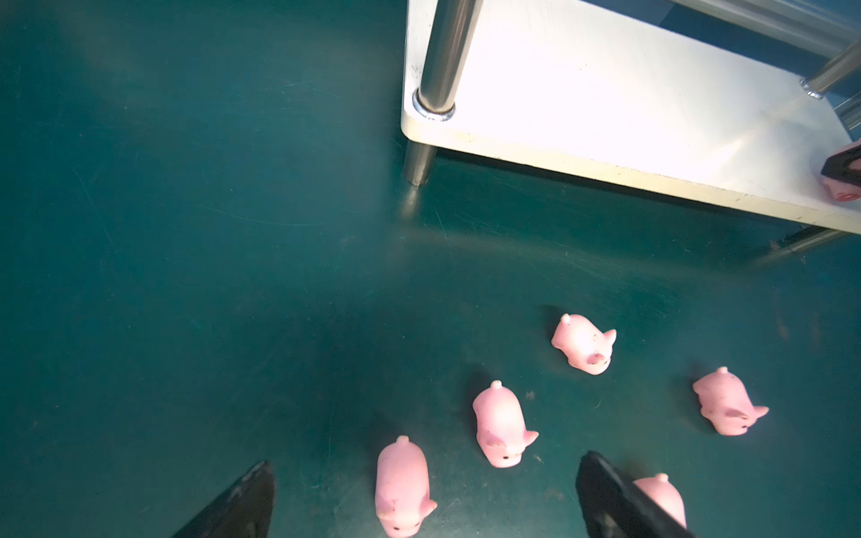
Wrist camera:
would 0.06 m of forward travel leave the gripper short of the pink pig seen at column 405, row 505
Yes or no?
No.
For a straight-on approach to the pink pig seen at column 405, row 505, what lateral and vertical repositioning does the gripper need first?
Left: 0.01 m / down: 0.08 m.
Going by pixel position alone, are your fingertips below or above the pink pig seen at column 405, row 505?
Above.
